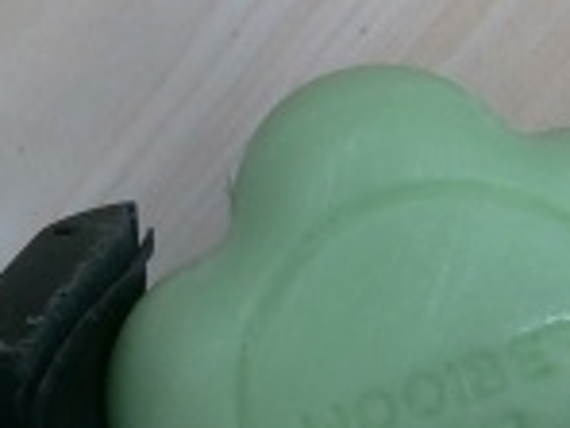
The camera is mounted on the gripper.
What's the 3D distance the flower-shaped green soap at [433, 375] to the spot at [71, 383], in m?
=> 0.033 m
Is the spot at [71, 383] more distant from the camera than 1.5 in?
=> Yes
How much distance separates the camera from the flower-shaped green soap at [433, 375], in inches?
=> 2.9 in
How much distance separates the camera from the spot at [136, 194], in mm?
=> 164 mm
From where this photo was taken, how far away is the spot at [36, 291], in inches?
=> 3.1 in
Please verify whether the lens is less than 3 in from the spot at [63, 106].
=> No
